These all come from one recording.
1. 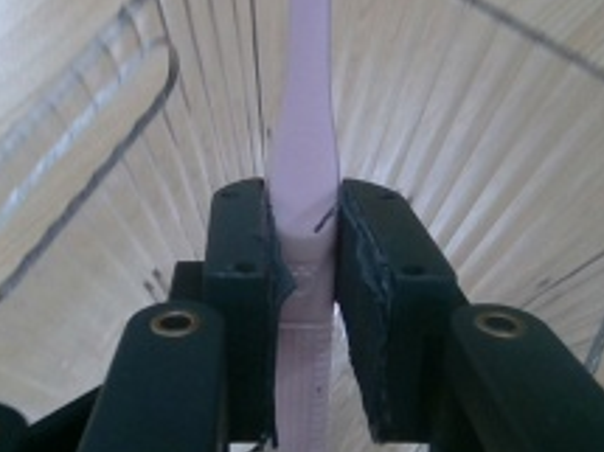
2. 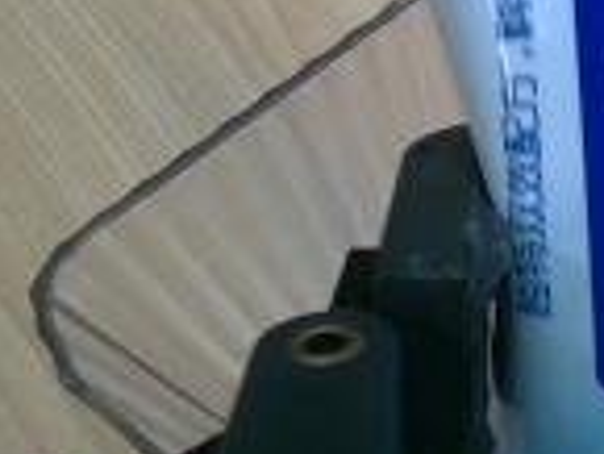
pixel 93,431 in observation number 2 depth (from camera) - 9 inches
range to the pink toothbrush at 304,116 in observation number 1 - 4 inches
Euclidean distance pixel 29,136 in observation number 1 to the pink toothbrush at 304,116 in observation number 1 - 6 inches
